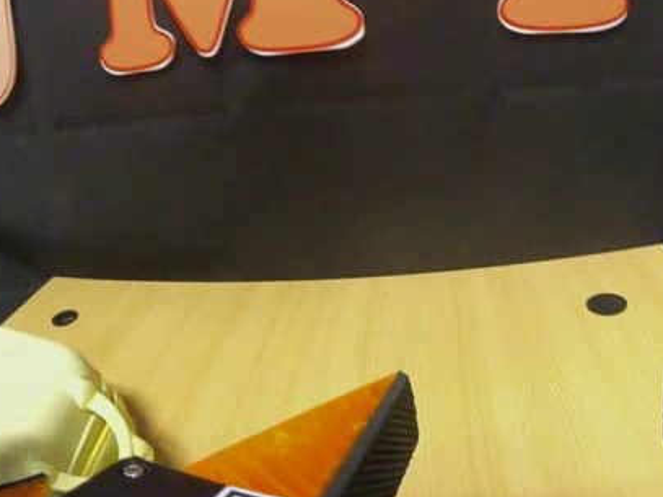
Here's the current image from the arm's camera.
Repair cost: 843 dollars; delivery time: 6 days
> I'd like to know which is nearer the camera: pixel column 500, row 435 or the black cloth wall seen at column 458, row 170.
pixel column 500, row 435
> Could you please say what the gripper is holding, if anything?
Nothing that can be seen
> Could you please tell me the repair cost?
The repair cost is 843 dollars.
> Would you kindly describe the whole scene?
A light wood-grain tabletop with two dark round inserts stands in front of a black backdrop, with the lower parts of large cut-out letters visible along the top. A pale yellow, rounded object with a handle-like strip sits at the lower left, and part of an orange and black gripper shows at the bottom.
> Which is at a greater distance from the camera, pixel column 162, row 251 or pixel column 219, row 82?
pixel column 162, row 251
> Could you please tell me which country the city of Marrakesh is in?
Marrakesh is in Morocco.
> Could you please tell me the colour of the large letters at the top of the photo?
Orange with red outlines
